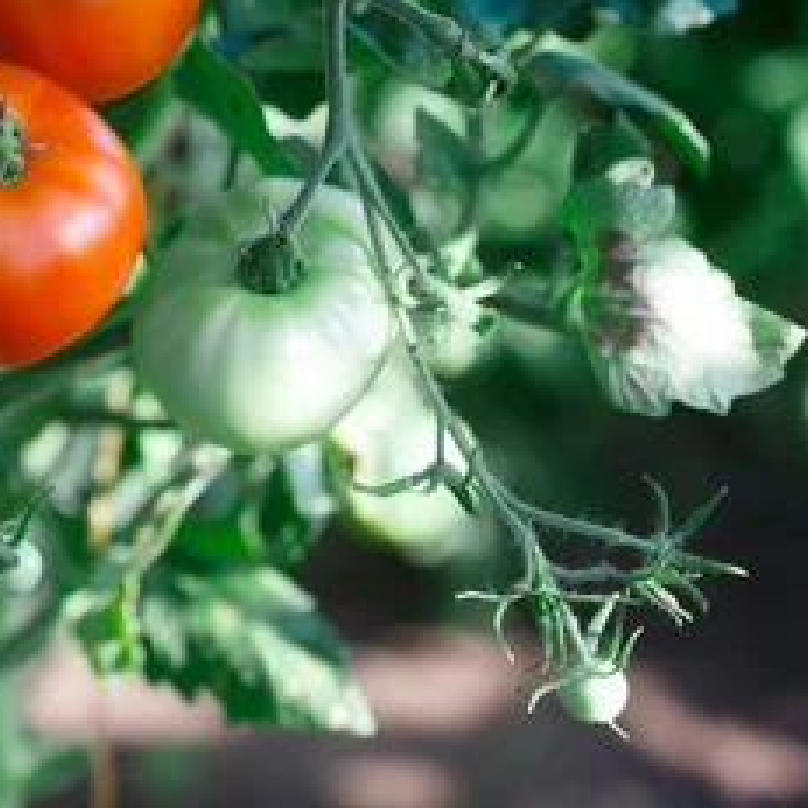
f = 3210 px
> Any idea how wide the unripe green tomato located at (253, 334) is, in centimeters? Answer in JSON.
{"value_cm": 6.1}
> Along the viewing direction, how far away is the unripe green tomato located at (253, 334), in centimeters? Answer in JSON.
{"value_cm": 68.6}
